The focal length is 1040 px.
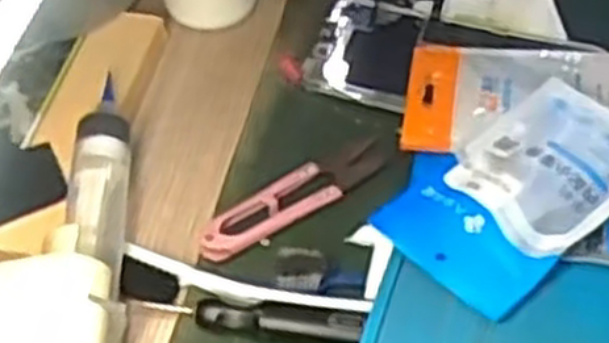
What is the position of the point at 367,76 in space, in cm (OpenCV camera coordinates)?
(3.2, -4.7, 51.9)

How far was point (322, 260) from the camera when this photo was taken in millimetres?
437

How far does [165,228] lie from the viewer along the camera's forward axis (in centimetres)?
46.8

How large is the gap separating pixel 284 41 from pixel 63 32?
0.368ft

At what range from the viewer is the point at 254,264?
0.45 m

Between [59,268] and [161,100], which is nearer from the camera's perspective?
[59,268]

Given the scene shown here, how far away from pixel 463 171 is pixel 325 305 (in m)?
0.09

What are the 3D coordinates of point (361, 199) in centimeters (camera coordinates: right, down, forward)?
(2.6, 1.3, 46.9)

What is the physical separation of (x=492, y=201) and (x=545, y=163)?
0.03m

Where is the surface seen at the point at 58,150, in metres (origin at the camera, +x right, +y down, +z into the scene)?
(-0.113, -0.010, 0.476)

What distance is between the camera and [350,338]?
419mm

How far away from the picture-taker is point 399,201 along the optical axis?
17.52 inches

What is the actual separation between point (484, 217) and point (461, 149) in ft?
0.16

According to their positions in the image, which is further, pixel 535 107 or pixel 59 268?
pixel 535 107

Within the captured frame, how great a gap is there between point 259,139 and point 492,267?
0.438 feet

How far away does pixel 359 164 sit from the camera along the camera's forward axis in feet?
1.59

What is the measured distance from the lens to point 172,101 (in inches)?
20.41

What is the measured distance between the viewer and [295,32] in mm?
543

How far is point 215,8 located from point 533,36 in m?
0.16

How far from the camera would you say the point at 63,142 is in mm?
476
